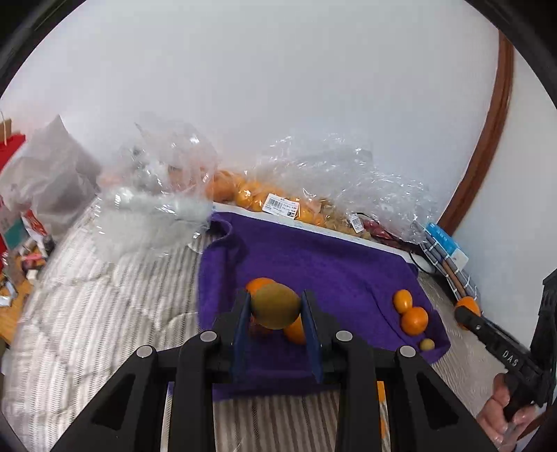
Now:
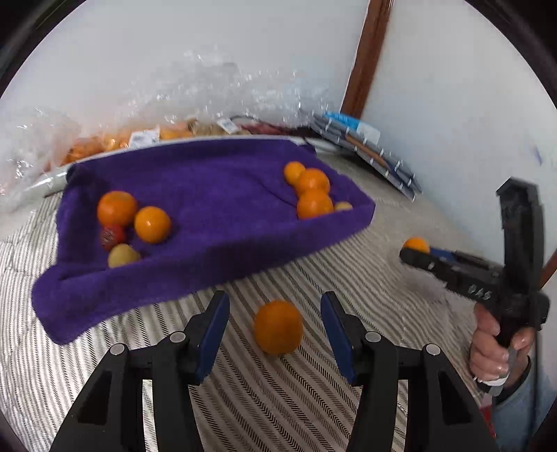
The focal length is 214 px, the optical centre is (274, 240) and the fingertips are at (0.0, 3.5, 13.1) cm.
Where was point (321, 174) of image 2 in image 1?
[424, 313]
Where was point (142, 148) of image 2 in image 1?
[282, 223]
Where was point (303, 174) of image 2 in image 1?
[411, 310]
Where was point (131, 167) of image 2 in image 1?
[269, 239]
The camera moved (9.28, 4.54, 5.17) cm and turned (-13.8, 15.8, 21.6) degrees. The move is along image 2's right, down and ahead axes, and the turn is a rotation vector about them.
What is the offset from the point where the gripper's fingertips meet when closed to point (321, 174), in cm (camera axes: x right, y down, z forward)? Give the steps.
Match in image 1: (424, 313)
Lens distortion: too large to triangulate
Depth ≈ 23.9 cm
Right of the camera ≈ 5.5 cm
Down from the camera ≈ -7.8 cm
Offset = (right, down, depth) - fingertips = (5.5, -7.8, 23.9) - (0.0, 3.5, 13.1) = (5.5, -11.3, 10.8) cm
Between the fingers? no
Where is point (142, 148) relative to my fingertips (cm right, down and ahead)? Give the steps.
Match in image 1: (282, 223)
Lens distortion: too large to triangulate
Depth ≈ 23.1 cm
Right of the camera ≈ -17.9 cm
Down from the camera ≈ -12.6 cm
Offset = (right, down, depth) - fingertips = (-17.9, -12.6, 23.1) - (0.0, 3.5, 13.1) = (-17.9, -16.1, 10.0) cm
Between the fingers? no
